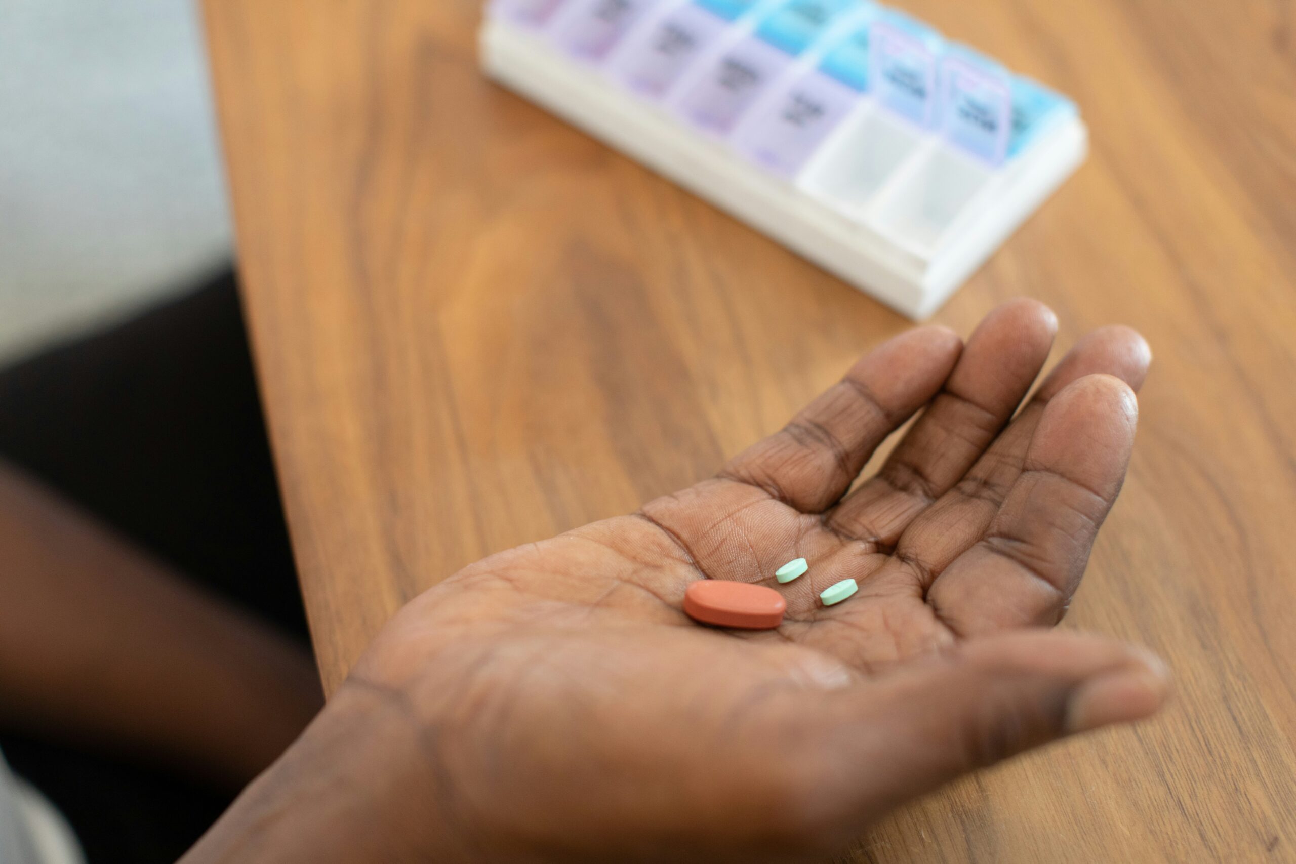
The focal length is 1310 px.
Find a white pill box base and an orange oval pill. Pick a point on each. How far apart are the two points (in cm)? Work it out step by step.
White pill box base: at (808, 215), depth ≈ 32.7 cm
Orange oval pill: at (734, 604), depth ≈ 25.3 cm
Gap across the image ≈ 9.1 cm
Depth gap = 32.7 - 25.3 = 7.4 cm
Total distance = √(gap across the image² + depth gap²) = √(9.1² + 7.4²) = 11.7 cm
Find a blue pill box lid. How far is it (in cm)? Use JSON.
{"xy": [976, 103], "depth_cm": 31.3}
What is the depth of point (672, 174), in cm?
34.6
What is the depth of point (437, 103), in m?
0.36
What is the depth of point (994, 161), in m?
0.32
